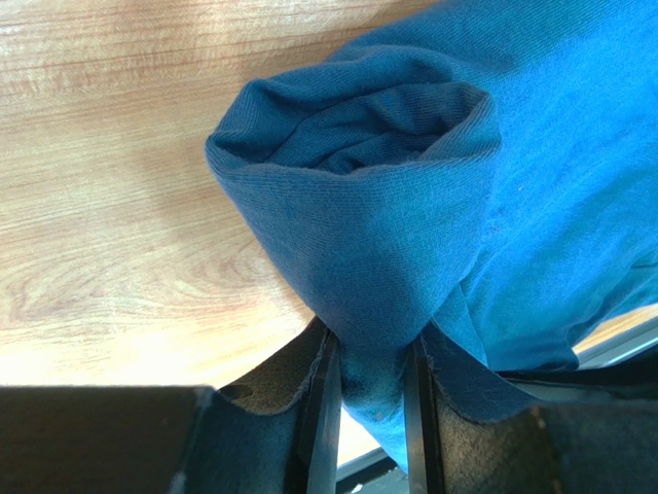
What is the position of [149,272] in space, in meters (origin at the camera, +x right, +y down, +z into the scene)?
(-0.051, 0.007, 0.134)

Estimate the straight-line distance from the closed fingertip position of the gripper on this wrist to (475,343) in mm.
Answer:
74

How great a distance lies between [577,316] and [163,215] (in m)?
0.204

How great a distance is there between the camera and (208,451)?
0.115ft

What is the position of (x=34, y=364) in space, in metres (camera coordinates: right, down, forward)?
(-0.085, 0.034, 0.138)

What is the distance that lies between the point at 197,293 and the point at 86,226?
38mm

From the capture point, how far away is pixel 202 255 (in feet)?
0.448

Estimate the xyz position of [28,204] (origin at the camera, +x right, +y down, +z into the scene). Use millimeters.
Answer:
(-69, -10, 111)

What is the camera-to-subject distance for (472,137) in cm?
10.6

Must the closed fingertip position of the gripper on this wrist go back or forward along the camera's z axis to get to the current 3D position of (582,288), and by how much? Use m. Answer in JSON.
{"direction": "forward", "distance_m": 0.058}

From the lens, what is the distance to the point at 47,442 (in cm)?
3.3

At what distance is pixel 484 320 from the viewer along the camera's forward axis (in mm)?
198

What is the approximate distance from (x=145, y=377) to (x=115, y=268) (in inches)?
1.91

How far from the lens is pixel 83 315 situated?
134 millimetres

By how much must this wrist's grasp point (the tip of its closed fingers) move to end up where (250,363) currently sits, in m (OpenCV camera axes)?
(-0.045, 0.025, 0.026)

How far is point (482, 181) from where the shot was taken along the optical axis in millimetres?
110

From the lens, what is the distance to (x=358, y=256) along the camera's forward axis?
0.106 meters

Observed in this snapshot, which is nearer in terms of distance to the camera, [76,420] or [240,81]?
[76,420]

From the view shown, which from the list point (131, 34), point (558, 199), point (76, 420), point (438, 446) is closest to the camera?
point (76, 420)

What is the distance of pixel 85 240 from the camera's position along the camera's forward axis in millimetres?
121

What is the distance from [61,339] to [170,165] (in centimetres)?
6.3

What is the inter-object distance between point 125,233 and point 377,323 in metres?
0.071

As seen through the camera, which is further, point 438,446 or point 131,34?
point 131,34

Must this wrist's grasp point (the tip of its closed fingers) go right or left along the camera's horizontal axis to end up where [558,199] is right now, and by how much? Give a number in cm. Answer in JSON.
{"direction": "right", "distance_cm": 8.0}

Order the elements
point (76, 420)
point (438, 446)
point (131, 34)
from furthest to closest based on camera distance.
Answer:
point (131, 34), point (438, 446), point (76, 420)

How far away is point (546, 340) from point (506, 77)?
15.3 cm

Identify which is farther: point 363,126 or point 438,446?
point 363,126
